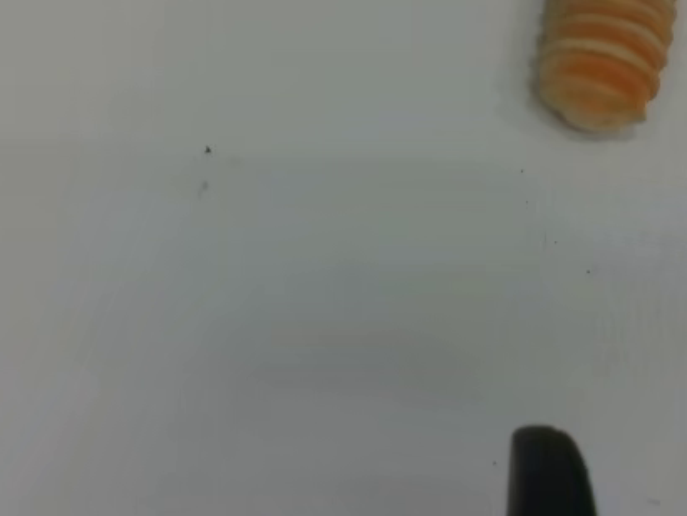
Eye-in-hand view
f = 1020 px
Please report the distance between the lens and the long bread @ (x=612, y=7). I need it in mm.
Roughly 491 mm from the viewpoint.

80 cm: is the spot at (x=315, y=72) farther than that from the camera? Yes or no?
no

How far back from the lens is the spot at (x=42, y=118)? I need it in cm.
51 cm from the camera.

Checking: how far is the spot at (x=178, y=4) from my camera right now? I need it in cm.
Looks like 54 cm.

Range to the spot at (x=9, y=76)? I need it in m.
Roughly 0.52 m from the viewpoint.

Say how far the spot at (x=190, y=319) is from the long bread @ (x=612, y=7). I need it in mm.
Just about 249 mm.

